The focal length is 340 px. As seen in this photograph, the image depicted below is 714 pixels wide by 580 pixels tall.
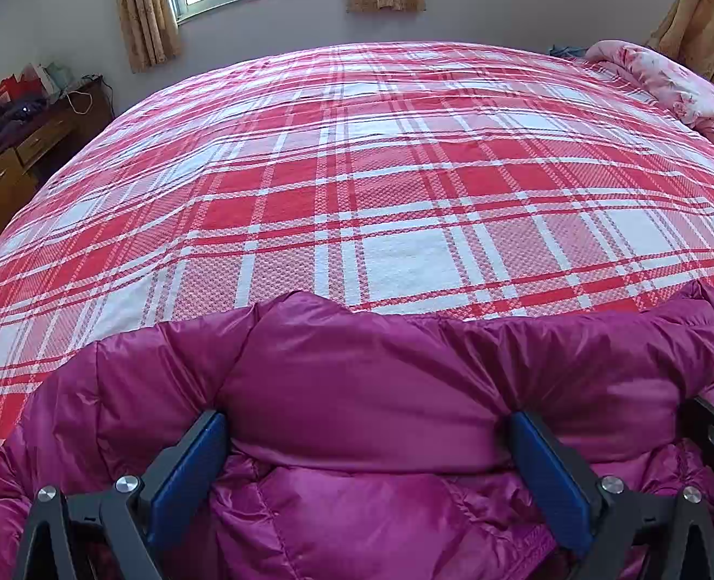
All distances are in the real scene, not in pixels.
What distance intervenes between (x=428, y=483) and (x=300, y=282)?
100 mm

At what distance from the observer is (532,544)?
62mm

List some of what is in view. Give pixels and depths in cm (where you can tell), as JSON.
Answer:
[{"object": "folded pink flowery blanket", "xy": [690, 94]}, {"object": "big puffy purple-pink quilted jacket", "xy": [363, 393], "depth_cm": 8.7}]

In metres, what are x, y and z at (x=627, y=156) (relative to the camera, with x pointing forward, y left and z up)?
(0.220, -0.251, 0.133)

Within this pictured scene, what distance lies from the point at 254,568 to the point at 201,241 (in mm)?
162

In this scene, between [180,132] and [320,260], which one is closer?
[320,260]

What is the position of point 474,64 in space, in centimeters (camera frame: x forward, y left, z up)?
(47.5, -20.5, 41.1)

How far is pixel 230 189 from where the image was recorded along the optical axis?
0.21 meters

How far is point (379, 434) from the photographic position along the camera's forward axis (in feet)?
0.28

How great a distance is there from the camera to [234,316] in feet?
0.34

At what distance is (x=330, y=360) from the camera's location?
0.09 m

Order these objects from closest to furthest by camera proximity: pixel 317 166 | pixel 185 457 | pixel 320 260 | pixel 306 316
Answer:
pixel 185 457 < pixel 306 316 < pixel 320 260 < pixel 317 166

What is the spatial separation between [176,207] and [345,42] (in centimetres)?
164.6

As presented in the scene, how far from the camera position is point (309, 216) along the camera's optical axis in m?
0.18

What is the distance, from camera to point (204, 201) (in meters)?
0.20

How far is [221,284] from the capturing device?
5.98 inches

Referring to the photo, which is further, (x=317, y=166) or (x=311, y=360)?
(x=317, y=166)

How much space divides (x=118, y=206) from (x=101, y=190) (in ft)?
0.29
